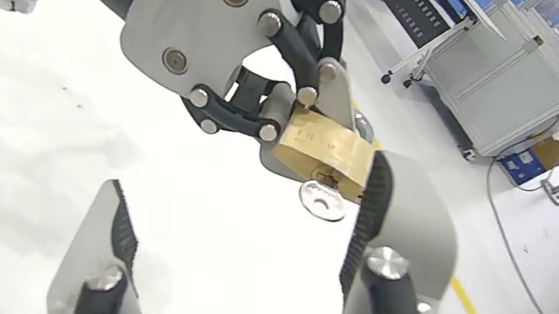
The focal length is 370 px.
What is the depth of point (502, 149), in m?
2.938
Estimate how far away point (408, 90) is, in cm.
299.9
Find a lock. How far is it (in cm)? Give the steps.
Position in the image: (324, 149)
Edges: (314, 178), (338, 124)
Size in pixels = sqrt((338 - 314)^2 + (178 - 124)^2) = 59 px
Physical size: about 2.7 cm
Distance from the camera = focal length * physical size / size in pixels = 370 * 2.7 / 59 = 16.9 cm
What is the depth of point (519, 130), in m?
2.709
